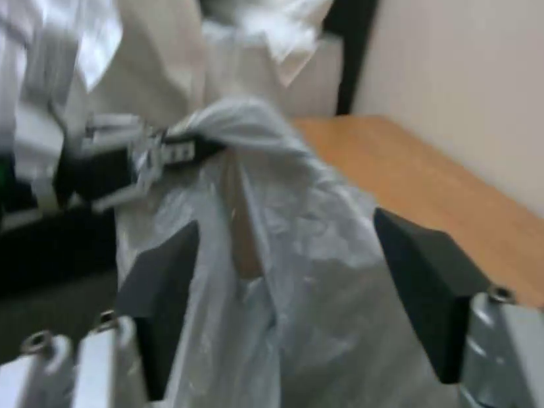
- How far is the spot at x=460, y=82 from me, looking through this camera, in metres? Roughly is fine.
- Somewhere near 0.59 metres.
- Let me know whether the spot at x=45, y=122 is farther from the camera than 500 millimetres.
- No
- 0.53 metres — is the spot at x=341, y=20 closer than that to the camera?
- No
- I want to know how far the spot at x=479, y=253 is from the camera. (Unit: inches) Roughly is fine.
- Looks like 15 inches.
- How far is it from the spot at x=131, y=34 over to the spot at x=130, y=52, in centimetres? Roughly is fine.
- Around 2 centimetres.
